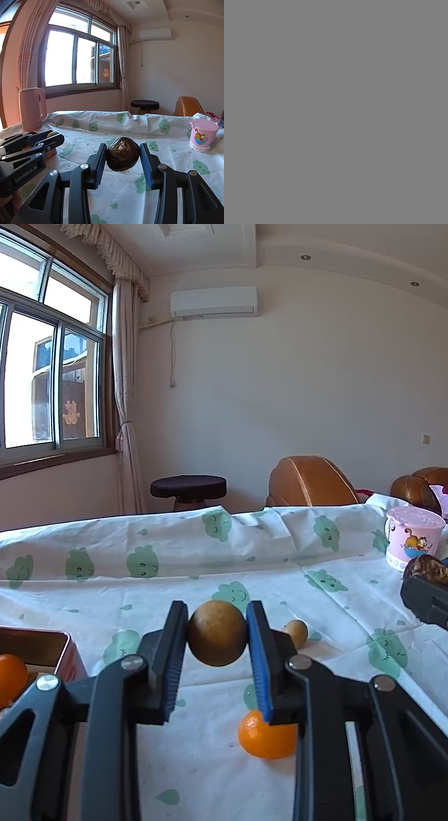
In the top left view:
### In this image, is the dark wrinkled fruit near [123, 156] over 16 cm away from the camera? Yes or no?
no

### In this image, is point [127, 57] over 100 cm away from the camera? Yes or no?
yes

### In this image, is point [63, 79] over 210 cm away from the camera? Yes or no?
no

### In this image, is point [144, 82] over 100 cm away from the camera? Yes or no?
yes

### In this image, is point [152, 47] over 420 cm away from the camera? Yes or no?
no

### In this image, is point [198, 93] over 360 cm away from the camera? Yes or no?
no

